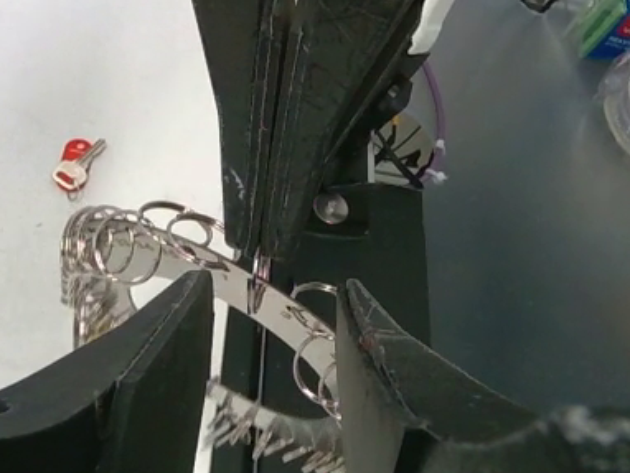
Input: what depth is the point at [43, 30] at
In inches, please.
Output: approx. 21.8 inches
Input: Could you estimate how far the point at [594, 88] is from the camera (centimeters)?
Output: approx. 73.3 centimeters
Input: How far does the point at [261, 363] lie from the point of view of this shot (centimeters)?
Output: approx. 48.0 centimeters
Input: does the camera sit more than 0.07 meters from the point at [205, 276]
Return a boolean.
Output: true
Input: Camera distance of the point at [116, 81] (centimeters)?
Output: approx. 55.2 centimeters
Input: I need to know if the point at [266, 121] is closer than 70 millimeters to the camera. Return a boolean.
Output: false
